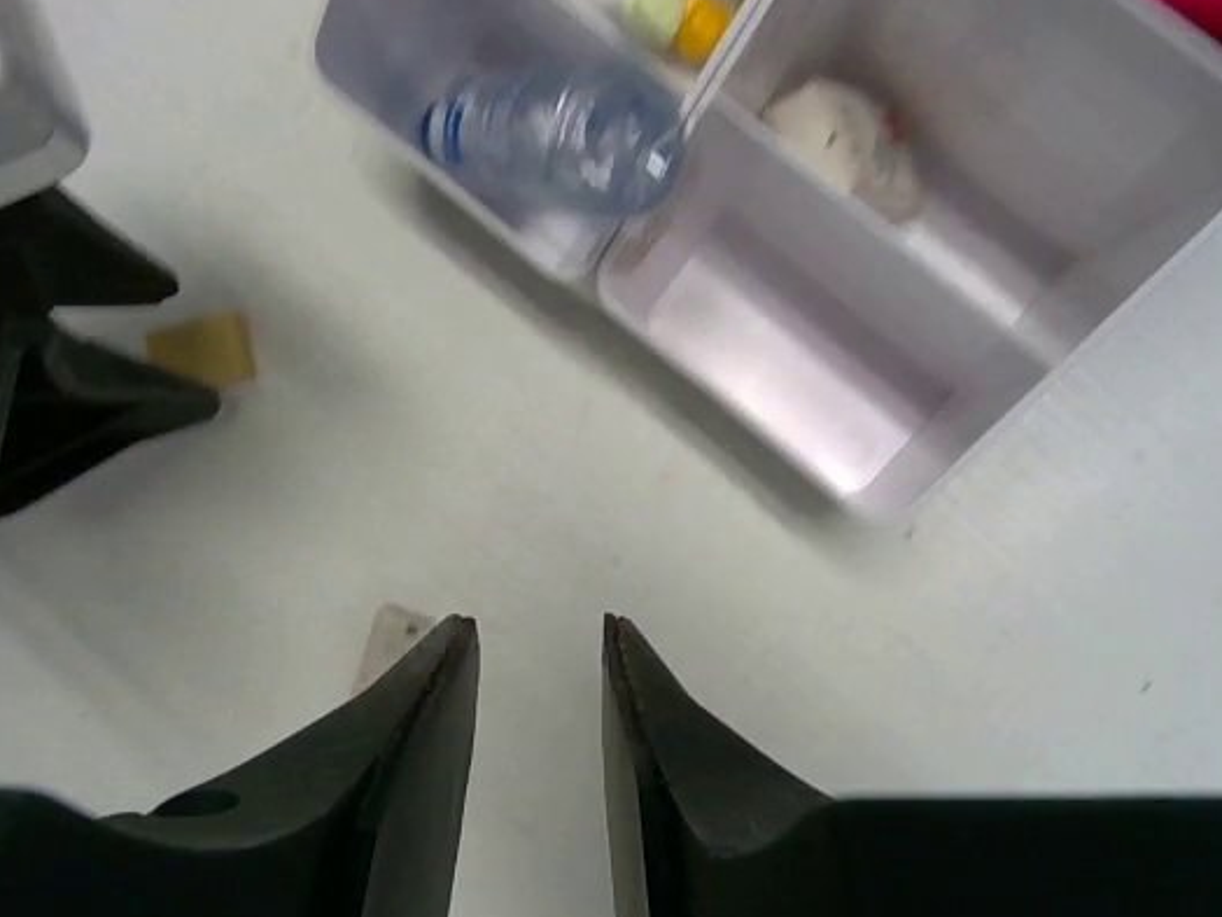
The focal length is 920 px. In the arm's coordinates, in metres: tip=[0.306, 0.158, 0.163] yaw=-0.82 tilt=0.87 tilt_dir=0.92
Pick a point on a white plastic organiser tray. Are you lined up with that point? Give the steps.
White plastic organiser tray: at (1085, 127)
Spot straight below the gripper: (645, 572)
Offset right in the image ≈ 0.105 m
Offset up in the image ≈ 0.106 m
Image right, in the arm's axes = (cos(yaw), sin(yaw)) = (cos(-0.82), sin(-0.82)) = (0.682, -0.731)
Image up, in the arm's axes = (-sin(yaw), cos(yaw)) = (0.731, 0.682)
Move = offset right * image right + offset up * image up = 0.105 * (0.682, -0.731) + 0.106 * (0.731, 0.682) = (0.149, -0.004) m
Goal = tip + move = (0.306, 0.158) + (0.149, -0.004) = (0.455, 0.154) m
Distance to move = sqrt(0.149^2 + (-0.004)^2) = 0.149 m
Lined up (within 0.02 m)? 0.149 >= 0.02, so no
